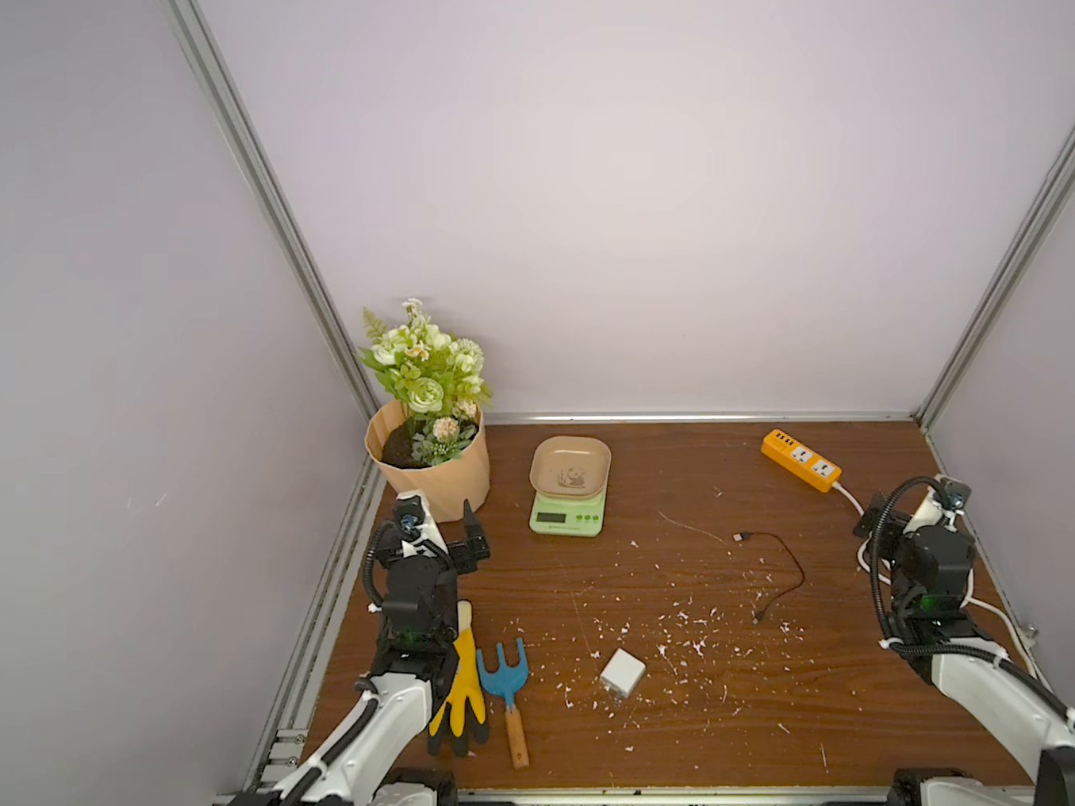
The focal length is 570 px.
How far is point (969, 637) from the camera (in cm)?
61.7
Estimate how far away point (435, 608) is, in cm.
64.7
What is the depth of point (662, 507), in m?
1.101
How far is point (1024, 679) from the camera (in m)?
0.539
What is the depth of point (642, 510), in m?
1.084
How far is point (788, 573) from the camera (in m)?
1.004
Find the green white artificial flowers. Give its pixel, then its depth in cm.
(439, 388), 91.4 cm
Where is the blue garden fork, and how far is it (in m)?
(504, 677), 0.872 m
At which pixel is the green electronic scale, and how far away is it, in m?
(552, 516), 1.063 m
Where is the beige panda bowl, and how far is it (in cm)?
(562, 467), 110.3 cm
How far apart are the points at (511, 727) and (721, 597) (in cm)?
39.0
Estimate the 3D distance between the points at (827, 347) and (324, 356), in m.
0.974
